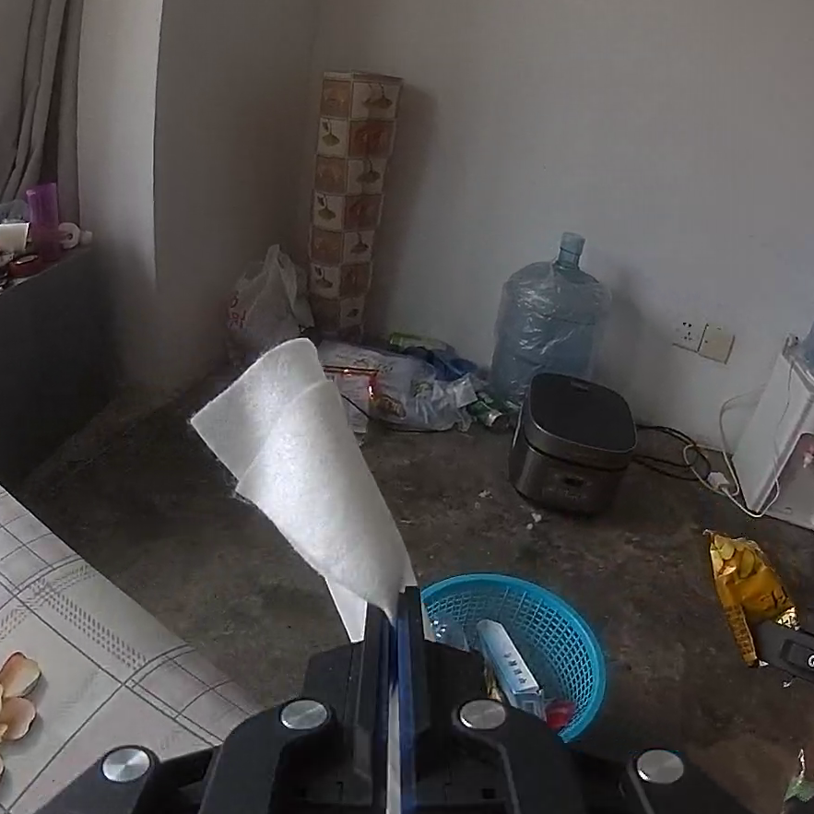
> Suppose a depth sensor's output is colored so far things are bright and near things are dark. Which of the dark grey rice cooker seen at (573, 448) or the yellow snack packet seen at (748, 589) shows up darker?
the yellow snack packet
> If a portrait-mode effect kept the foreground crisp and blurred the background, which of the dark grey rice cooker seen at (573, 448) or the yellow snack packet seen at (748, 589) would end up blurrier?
the dark grey rice cooker
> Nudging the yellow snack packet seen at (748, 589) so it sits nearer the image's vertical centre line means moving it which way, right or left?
left
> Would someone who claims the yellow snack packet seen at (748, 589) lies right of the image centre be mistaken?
no
